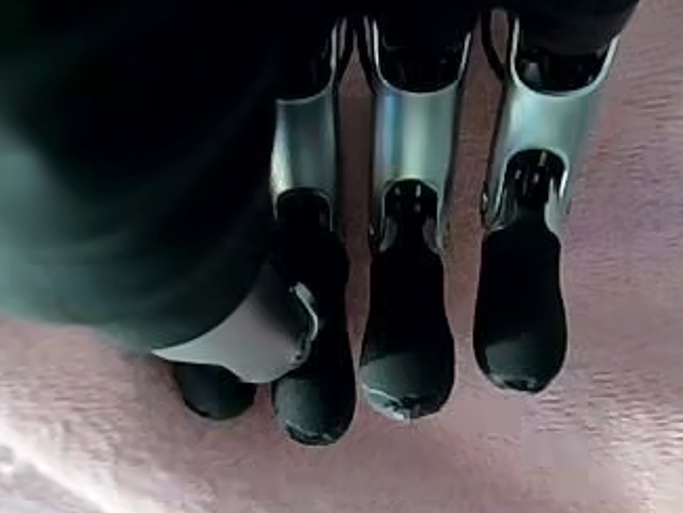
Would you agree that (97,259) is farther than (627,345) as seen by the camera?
No

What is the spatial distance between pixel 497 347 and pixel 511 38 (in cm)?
5.0

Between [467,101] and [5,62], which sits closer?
[5,62]

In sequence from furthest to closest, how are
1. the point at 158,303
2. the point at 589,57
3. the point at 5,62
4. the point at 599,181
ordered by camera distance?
the point at 599,181
the point at 589,57
the point at 158,303
the point at 5,62

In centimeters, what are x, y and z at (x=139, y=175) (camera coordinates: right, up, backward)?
(-1.9, 0.7, -6.4)

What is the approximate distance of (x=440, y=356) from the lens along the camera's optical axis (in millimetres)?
120

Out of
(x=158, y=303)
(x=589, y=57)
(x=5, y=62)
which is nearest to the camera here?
(x=5, y=62)

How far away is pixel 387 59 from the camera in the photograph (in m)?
0.12

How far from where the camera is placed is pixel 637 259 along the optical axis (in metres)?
0.15

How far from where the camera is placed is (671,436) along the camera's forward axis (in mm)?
147

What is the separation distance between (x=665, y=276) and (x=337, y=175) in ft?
0.26

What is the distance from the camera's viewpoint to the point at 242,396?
127 millimetres

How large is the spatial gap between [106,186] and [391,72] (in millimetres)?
68

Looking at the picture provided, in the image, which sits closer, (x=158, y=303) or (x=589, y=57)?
(x=158, y=303)

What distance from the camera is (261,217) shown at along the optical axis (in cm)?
9.2

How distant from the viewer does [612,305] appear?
0.487 ft

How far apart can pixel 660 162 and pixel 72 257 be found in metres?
0.12

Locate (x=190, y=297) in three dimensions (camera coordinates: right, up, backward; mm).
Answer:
(-19, -5, -85)

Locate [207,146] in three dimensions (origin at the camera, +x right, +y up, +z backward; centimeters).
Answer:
(-1.4, 1.1, -7.0)

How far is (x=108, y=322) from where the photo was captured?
0.08 m

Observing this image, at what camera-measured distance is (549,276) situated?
0.12 meters

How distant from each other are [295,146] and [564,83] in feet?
0.15

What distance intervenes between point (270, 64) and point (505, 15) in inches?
1.80
